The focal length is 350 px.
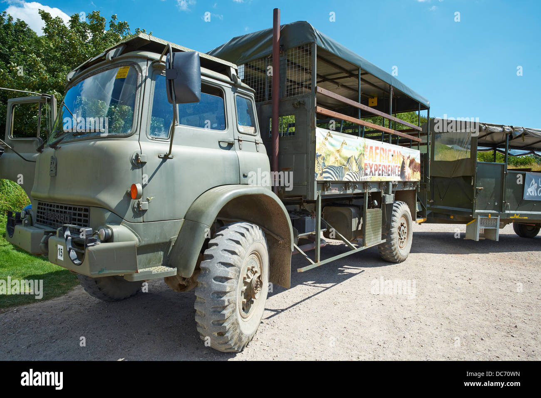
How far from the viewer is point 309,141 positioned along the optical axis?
179 inches

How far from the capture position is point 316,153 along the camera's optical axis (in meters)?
4.51

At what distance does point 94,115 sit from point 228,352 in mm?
2573

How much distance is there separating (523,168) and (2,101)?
21.5m

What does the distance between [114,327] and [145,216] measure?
1932mm

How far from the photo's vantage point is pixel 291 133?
16.2 ft

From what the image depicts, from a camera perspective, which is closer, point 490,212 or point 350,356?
point 350,356

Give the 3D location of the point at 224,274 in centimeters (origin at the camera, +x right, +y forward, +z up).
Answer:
(-41, 310, -67)

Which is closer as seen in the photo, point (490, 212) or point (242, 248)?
point (242, 248)

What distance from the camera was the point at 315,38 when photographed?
15.0ft

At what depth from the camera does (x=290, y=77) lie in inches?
236

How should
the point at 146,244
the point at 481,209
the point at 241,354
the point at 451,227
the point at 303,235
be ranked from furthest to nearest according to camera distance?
the point at 451,227, the point at 481,209, the point at 303,235, the point at 241,354, the point at 146,244

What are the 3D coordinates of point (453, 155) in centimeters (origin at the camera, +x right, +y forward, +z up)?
(497, 941, 118)

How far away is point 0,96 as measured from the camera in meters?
16.2

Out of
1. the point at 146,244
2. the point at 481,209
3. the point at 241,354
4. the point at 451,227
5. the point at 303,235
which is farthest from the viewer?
the point at 451,227

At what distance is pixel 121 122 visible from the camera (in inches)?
119

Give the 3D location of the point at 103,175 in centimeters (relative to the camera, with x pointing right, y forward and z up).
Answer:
(-136, 283, 19)

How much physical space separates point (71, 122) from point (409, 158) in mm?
6469

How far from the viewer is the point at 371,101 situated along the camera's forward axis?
27.7ft

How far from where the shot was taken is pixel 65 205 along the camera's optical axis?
3.15 meters

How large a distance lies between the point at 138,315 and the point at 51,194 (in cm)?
191

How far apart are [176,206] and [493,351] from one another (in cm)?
354
